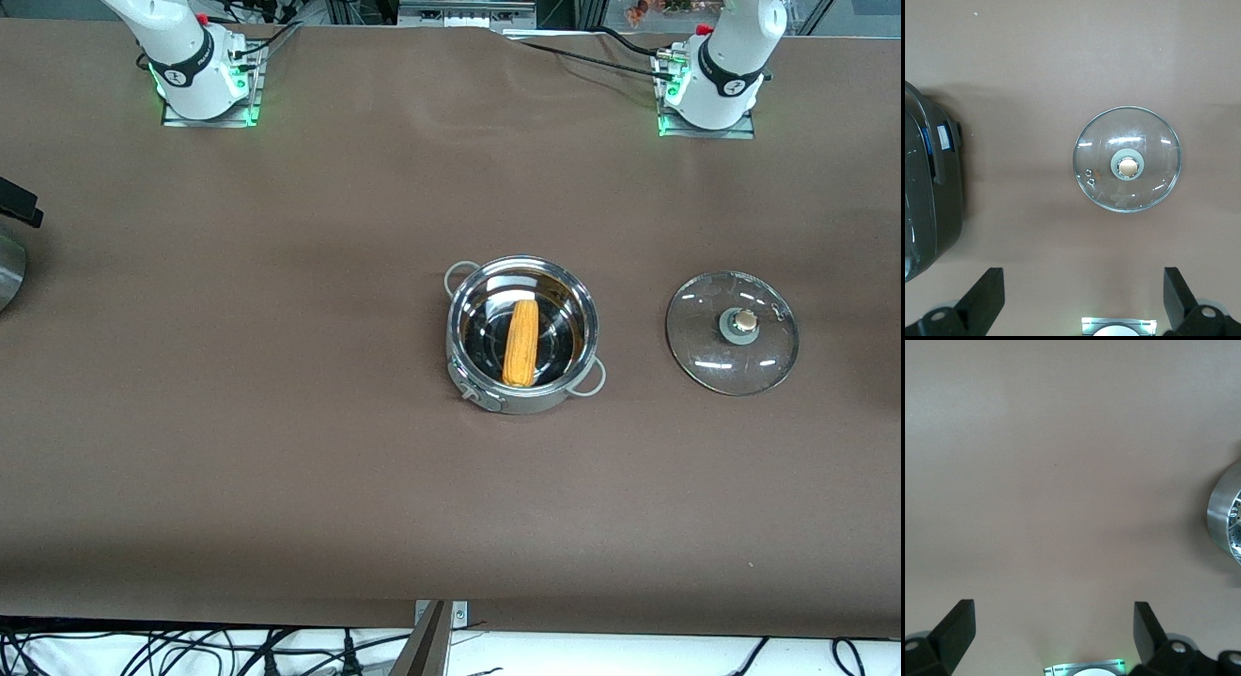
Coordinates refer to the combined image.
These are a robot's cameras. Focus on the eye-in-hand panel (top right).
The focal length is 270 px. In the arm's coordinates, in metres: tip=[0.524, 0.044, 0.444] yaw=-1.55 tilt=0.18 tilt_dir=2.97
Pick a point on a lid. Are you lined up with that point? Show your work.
Lid: pixel (1104, 175)
Spot straight below the gripper: (1103, 146)
Offset right in the picture ≈ 0.000 m
Offset up in the picture ≈ -0.065 m
Picture right, in the arm's axes = (cos(yaw), sin(yaw)) = (cos(-1.55), sin(-1.55)) = (0.021, -1.000)
Picture up, in the arm's axes = (-sin(yaw), cos(yaw)) = (1.000, 0.021)
Move = offset right · picture right + offset up · picture up = 0.000 · (0.021, -1.000) + (-0.065) · (1.000, 0.021) = (-0.065, -0.001) m
Target = tip + move = (0.524, 0.044) + (-0.065, -0.001) = (0.459, 0.043) m
Distance to move = √((-0.065)² + (-0.001)²) = 0.065 m
Lined up (within 0.02 m)? 0.065 ≥ 0.02, so no
